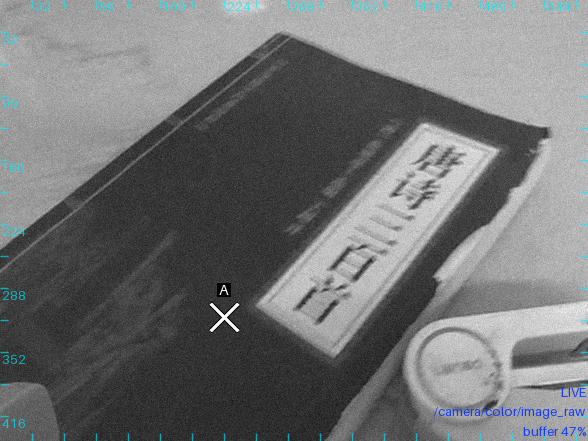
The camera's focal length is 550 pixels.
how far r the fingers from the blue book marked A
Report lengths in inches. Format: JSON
{"answer_in": 3.0}
